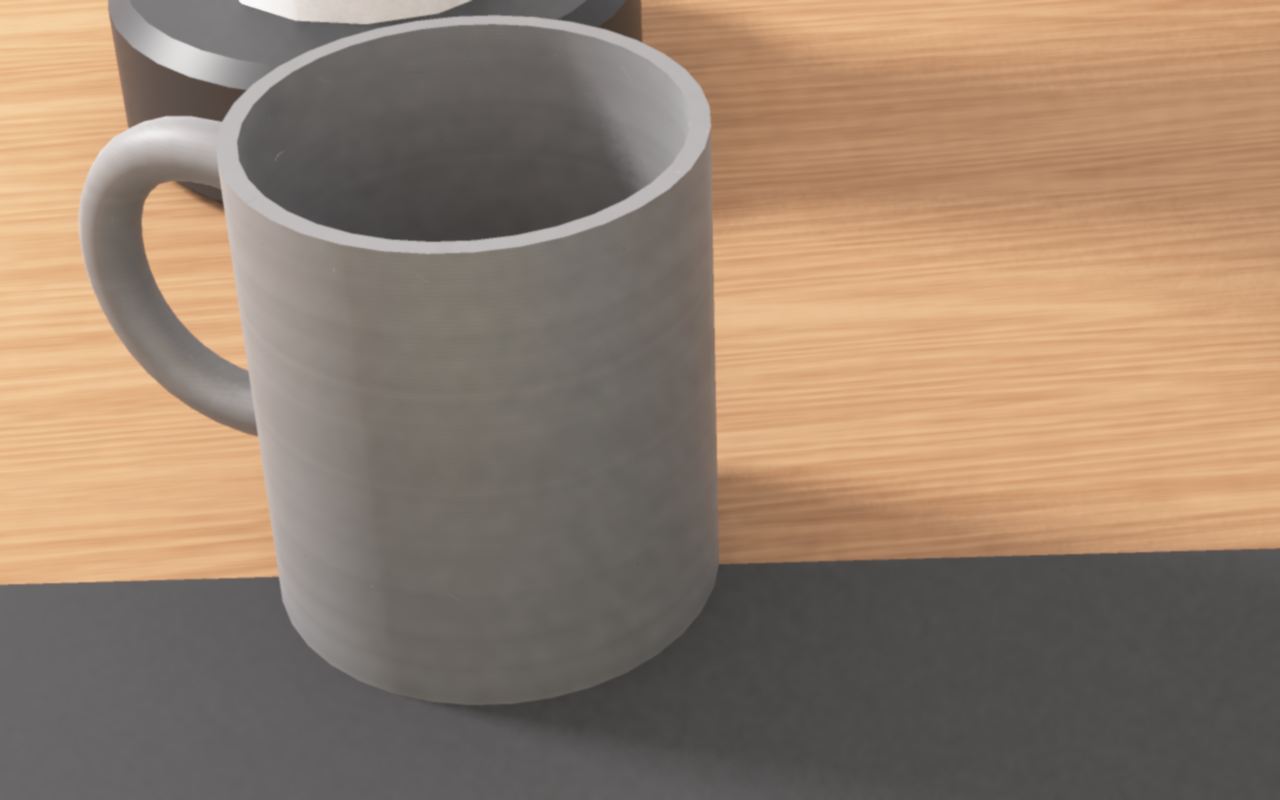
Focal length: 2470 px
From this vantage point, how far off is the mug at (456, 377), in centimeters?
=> 33.8
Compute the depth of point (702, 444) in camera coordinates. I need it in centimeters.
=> 37.3
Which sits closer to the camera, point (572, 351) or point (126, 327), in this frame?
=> point (572, 351)
